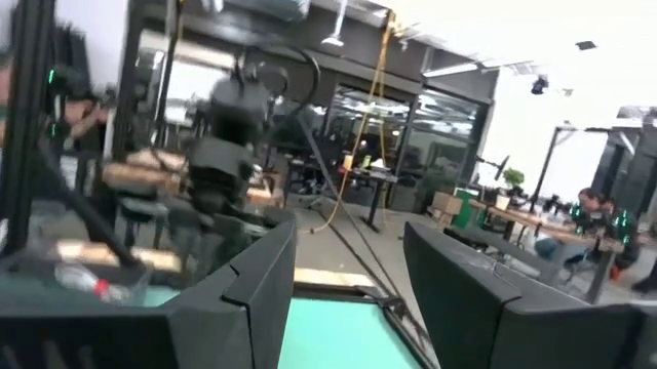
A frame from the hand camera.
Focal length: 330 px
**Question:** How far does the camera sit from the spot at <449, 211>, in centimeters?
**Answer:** The depth is 496.3 centimeters.

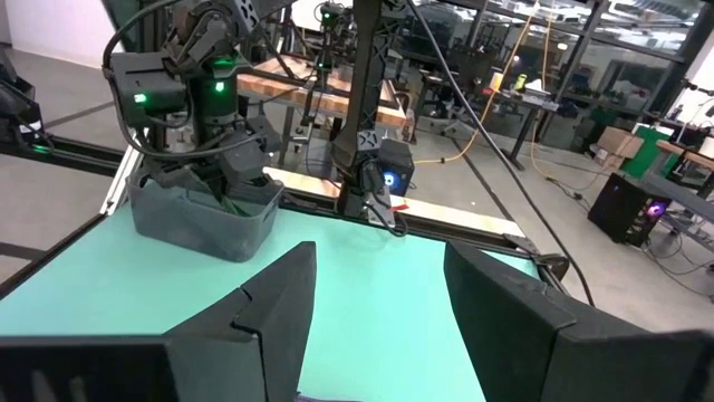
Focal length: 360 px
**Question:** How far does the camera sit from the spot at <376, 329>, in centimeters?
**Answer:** The depth is 43.7 centimeters.

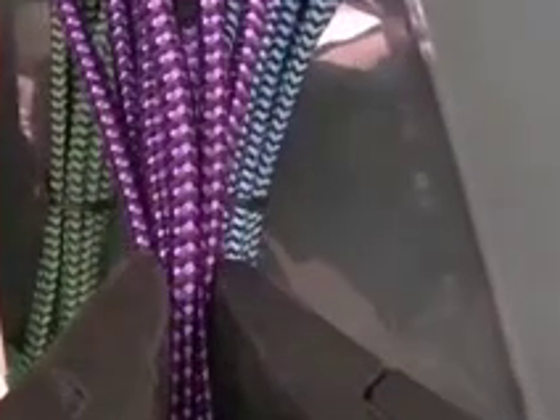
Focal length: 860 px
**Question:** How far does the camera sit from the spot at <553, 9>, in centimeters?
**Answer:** The depth is 20.8 centimeters.

